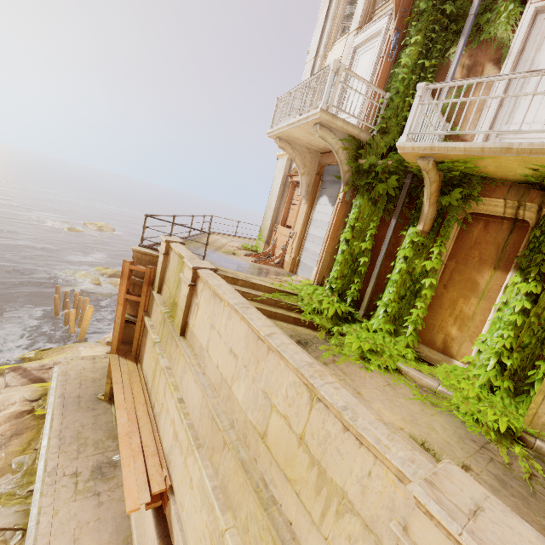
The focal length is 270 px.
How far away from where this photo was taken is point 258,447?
3307mm

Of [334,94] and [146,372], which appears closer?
[334,94]

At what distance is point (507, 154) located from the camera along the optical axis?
433 cm

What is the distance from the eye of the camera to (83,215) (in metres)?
58.3

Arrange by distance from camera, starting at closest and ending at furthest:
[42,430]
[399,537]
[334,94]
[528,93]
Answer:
[399,537], [528,93], [334,94], [42,430]

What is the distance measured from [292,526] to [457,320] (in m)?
5.61

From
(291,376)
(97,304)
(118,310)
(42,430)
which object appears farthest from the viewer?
(97,304)

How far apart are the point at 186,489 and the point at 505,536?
15.4 ft

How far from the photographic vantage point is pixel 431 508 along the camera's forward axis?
162 centimetres

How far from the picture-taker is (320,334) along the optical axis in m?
6.74

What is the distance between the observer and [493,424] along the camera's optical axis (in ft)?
15.3

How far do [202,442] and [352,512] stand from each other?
2.86 metres

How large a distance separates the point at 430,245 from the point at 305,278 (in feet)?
13.8

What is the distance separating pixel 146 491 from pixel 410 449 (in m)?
5.12

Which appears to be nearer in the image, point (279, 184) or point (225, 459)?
point (225, 459)

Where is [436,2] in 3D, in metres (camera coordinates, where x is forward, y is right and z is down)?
(6.65, 4.00, -6.60)

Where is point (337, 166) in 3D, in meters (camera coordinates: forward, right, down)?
(9.13, 2.18, -3.55)

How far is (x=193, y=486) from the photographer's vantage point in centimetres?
441

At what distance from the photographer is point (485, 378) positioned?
542 cm

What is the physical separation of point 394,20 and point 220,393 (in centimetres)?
973

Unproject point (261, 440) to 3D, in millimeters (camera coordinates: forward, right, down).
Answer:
(3266, -128, 2016)

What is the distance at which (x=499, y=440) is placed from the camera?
4473 mm

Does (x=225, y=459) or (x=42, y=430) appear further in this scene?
(x=42, y=430)
